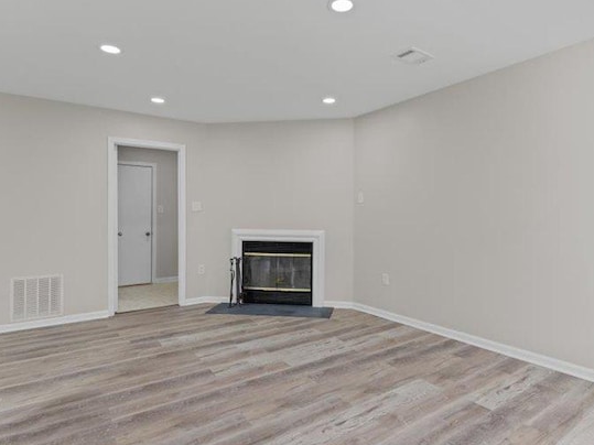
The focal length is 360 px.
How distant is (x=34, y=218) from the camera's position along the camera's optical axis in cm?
401

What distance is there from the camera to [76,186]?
4.23m

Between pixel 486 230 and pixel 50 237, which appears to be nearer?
pixel 486 230

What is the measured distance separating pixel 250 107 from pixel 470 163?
2556 mm

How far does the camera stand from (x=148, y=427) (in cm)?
209

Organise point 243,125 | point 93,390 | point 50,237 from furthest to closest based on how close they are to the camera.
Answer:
point 243,125 → point 50,237 → point 93,390

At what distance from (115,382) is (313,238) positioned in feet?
9.20

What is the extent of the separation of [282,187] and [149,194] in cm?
301

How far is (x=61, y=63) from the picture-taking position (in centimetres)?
310

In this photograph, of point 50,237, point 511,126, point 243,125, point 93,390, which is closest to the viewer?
point 93,390

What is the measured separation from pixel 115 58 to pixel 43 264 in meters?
2.47

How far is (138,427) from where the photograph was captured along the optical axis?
82.2 inches

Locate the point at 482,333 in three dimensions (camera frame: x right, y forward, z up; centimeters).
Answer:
(174, 328, -104)

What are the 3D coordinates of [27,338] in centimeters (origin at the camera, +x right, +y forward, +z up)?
(-266, 364, -115)

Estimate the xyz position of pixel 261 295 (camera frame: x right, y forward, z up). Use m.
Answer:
(-0.48, 4.97, -1.01)

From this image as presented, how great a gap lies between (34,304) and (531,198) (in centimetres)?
507

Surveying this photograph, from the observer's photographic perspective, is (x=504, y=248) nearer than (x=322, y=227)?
Yes

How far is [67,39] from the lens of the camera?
269 centimetres

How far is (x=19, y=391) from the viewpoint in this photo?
8.34 feet

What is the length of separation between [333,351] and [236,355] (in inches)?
33.7

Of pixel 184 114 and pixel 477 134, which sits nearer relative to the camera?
pixel 477 134

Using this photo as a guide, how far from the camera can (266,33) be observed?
101 inches

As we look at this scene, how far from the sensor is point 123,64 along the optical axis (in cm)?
312
